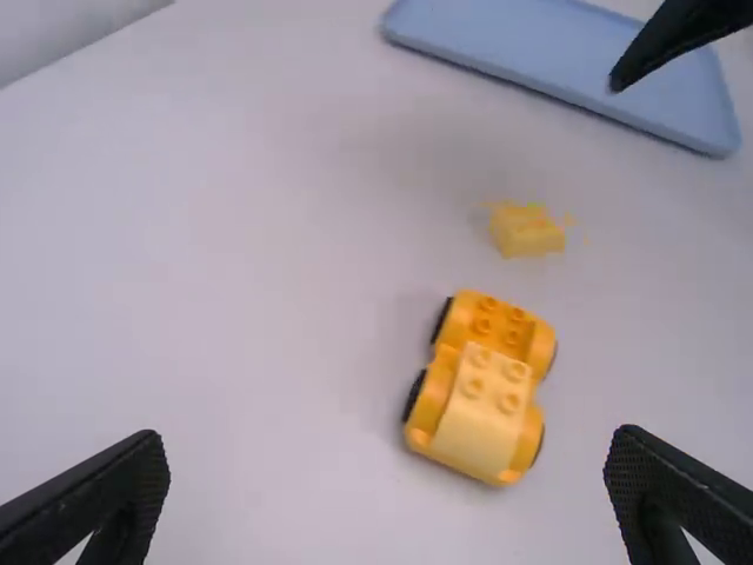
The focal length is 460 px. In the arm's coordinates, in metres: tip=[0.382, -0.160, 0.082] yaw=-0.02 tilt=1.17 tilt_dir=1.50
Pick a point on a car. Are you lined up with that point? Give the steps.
Car: at (485, 390)
Going straight down, the gripper lands at: (356, 562)
Offset right in the picture ≈ 0.051 m
Offset up in the picture ≈ 0.058 m
Picture right, in the arm's axes = (cos(yaw), sin(yaw)) = (cos(-0.02), sin(-0.02)) = (1.000, -0.020)
Picture up, in the arm's axes = (-sin(yaw), cos(yaw)) = (0.020, 1.000)
Move = offset right · picture right + offset up · picture up = 0.051 · (1.000, -0.020) + 0.058 · (0.020, 1.000) = (0.052, 0.057) m
New position = tip + move = (0.382, -0.160) + (0.052, 0.057) = (0.434, -0.103) m
Length of the move = √(0.052² + 0.057²) = 0.077 m
Lined up (within 0.02 m)? 0.077 ≥ 0.02, so no
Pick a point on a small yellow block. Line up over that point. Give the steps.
Small yellow block: at (525, 228)
Going straight down, the gripper lands at: (356, 562)
Offset right in the picture ≈ 0.101 m
Offset up in the picture ≈ 0.186 m
Picture right, in the arm's axes = (cos(yaw), sin(yaw)) = (cos(-0.02), sin(-0.02)) = (1.000, -0.020)
Picture up, in the arm's axes = (-sin(yaw), cos(yaw)) = (0.020, 1.000)
Move = offset right · picture right + offset up · picture up = 0.101 · (1.000, -0.020) + 0.186 · (0.020, 1.000) = (0.105, 0.184) m
New position = tip + move = (0.382, -0.160) + (0.105, 0.184) = (0.487, 0.024) m
Length of the move = √(0.105² + 0.184²) = 0.212 m
Lined up to begin with (within 0.02 m)? 0.212 ≥ 0.02, so no
